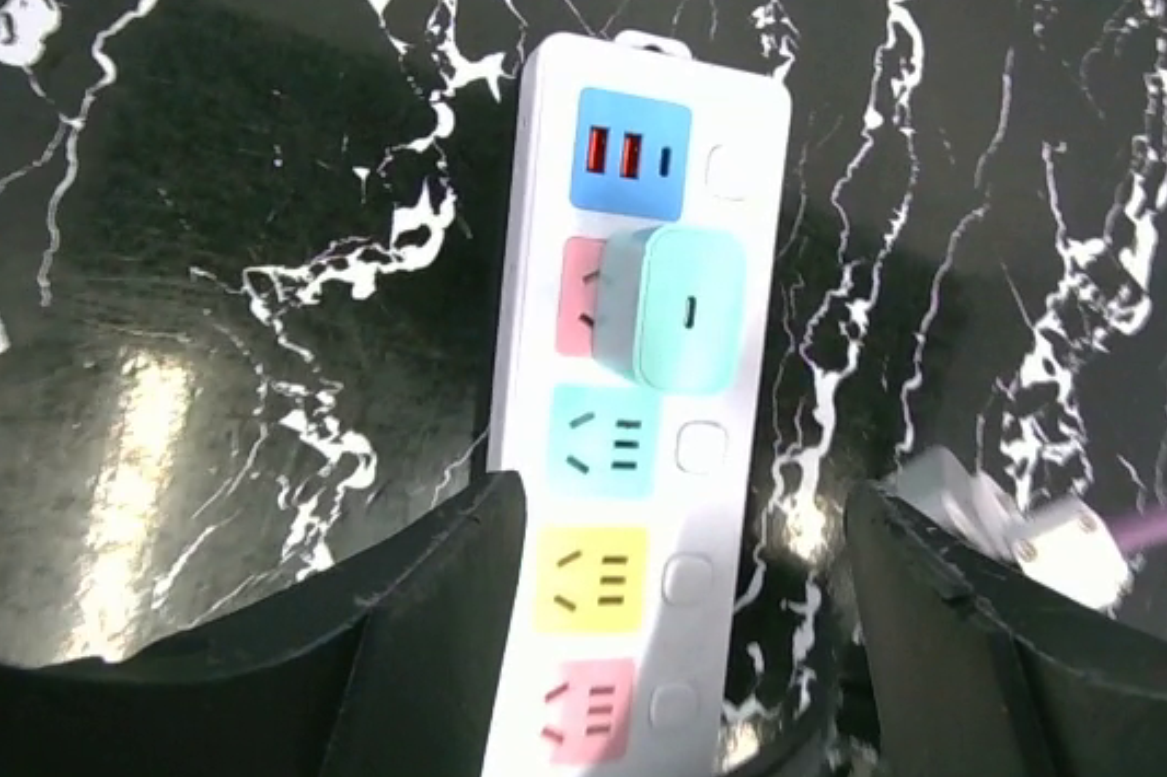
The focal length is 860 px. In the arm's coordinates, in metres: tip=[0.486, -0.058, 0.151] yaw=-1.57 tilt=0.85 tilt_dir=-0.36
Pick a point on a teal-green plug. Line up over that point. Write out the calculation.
Teal-green plug: at (673, 283)
Where the gripper would land: (552, 432)
Offset right in the picture ≈ 0.020 m
Offset up in the picture ≈ 0.042 m
Picture right, in the arm's axes = (cos(yaw), sin(yaw)) = (cos(-1.57), sin(-1.57)) = (0.001, -1.000)
Picture up, in the arm's axes = (-sin(yaw), cos(yaw)) = (1.000, 0.001)
Move = offset right × picture right + offset up × picture up = 0.020 × (0.001, -1.000) + 0.042 × (1.000, 0.001) = (0.042, -0.020) m
Goal = tip + move = (0.486, -0.058) + (0.042, -0.020) = (0.528, -0.078) m
Distance to move = √(0.042² + (-0.020)²) = 0.047 m
Lined up before moving (within 0.02 m)? 0.047 ≥ 0.02, so no
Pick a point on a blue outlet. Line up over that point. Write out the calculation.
Blue outlet: at (633, 136)
Where the gripper would land: (552, 432)
Offset right in the picture ≈ 0.023 m
Offset up in the picture ≈ 0.085 m
Picture right, in the arm's axes = (cos(yaw), sin(yaw)) = (cos(-1.57), sin(-1.57)) = (0.001, -1.000)
Picture up, in the arm's axes = (-sin(yaw), cos(yaw)) = (1.000, 0.001)
Move = offset right × picture right + offset up × picture up = 0.023 × (0.001, -1.000) + 0.085 × (1.000, 0.001) = (0.085, -0.023) m
Goal = tip + move = (0.486, -0.058) + (0.085, -0.023) = (0.571, -0.081) m
Distance to move = √(0.085² + (-0.023)²) = 0.088 m
Lined up before moving (within 0.02 m)? 0.088 ≥ 0.02, so no
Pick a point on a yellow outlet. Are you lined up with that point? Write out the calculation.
Yellow outlet: at (590, 563)
Where the gripper would land: (552, 432)
Offset right in the picture ≈ 0.012 m
Offset up in the picture ≈ -0.040 m
Picture right, in the arm's axes = (cos(yaw), sin(yaw)) = (cos(-1.57), sin(-1.57)) = (0.001, -1.000)
Picture up, in the arm's axes = (-sin(yaw), cos(yaw)) = (1.000, 0.001)
Move = offset right × picture right + offset up × picture up = 0.012 × (0.001, -1.000) + (-0.040) × (1.000, 0.001) = (-0.040, -0.012) m
Goal = tip + move = (0.486, -0.058) + (-0.040, -0.012) = (0.446, -0.070) m
Distance to move = √((-0.040)² + (-0.012)²) = 0.042 m
Lined up (within 0.02 m)? 0.042 ≥ 0.02, so no
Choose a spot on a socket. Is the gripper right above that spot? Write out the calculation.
Socket: at (590, 699)
Where the gripper would land: (552, 432)
Offset right in the picture ≈ 0.012 m
Offset up in the picture ≈ -0.083 m
Picture right, in the arm's axes = (cos(yaw), sin(yaw)) = (cos(-1.57), sin(-1.57)) = (0.001, -1.000)
Picture up, in the arm's axes = (-sin(yaw), cos(yaw)) = (1.000, 0.001)
Move = offset right × picture right + offset up × picture up = 0.012 × (0.001, -1.000) + (-0.083) × (1.000, 0.001) = (-0.083, -0.012) m
Goal = tip + move = (0.486, -0.058) + (-0.083, -0.012) = (0.403, -0.070) m
Distance to move = √((-0.083)² + (-0.012)²) = 0.084 m
Lined up (within 0.02 m)? 0.084 ≥ 0.02, so no
